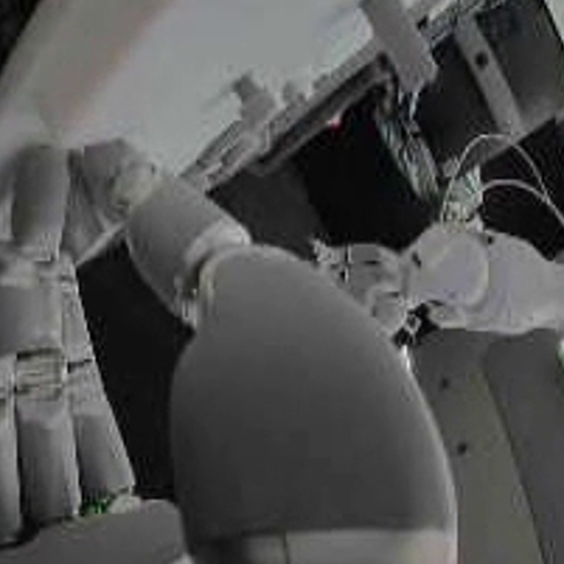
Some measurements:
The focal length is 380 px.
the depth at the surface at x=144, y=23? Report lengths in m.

Approximately 0.054 m.

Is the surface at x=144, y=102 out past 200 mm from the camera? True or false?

False.

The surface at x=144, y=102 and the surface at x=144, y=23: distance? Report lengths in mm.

My estimate is 27 mm.

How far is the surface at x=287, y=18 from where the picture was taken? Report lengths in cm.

Roughly 10.3 cm.

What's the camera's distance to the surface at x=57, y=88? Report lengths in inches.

2.3 in or so.

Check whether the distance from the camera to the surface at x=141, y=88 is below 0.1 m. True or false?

True.

